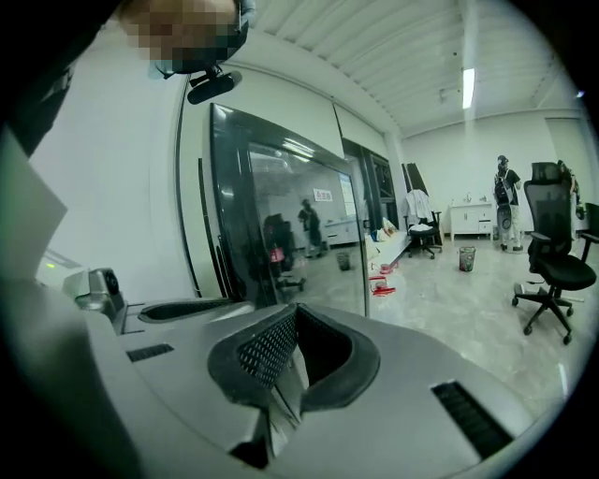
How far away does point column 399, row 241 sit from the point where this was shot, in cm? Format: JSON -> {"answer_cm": 200.6}
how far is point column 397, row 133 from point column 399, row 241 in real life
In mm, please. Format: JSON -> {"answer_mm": 2722}
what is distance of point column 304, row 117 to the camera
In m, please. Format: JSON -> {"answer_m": 1.222}
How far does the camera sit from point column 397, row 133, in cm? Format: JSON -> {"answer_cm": 252.5}
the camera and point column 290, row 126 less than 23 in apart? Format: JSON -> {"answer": false}
